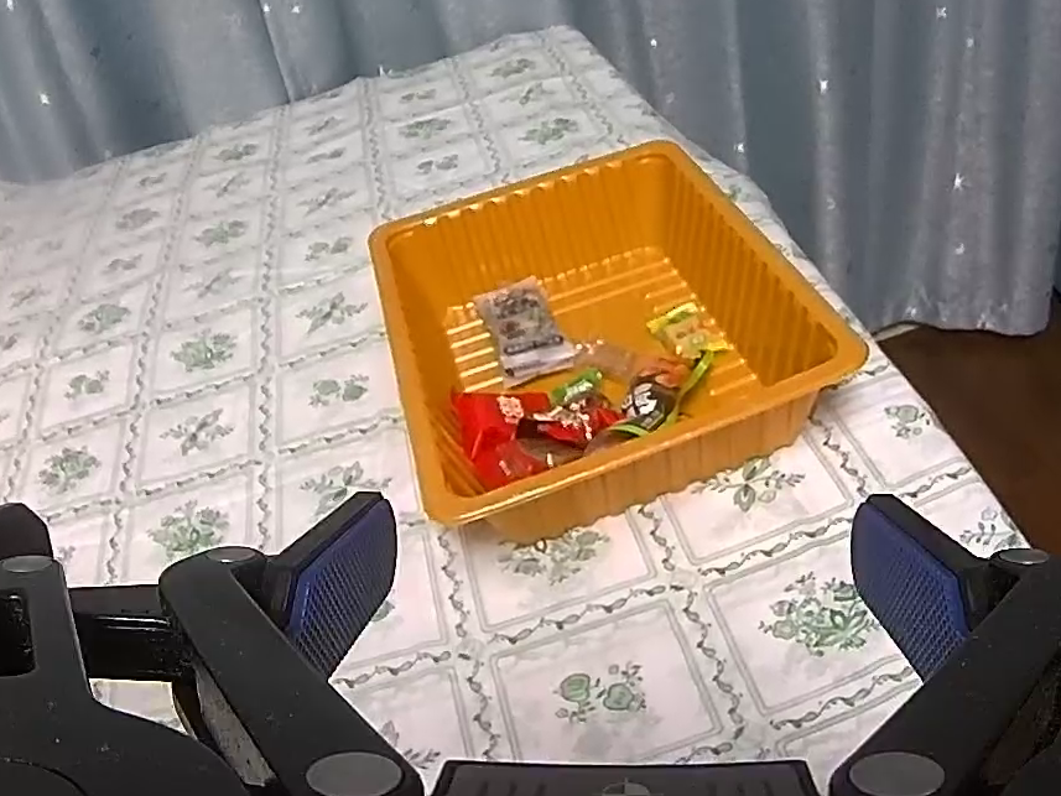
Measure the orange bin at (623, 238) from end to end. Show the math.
True size: about 21.4 cm
Edges: (403, 401), (800, 275)
Size in the image = sqrt((800 - 403)^2 + (401 - 275)^2) = 417 px
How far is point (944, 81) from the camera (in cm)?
136.0
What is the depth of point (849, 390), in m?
0.50
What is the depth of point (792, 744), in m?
0.34
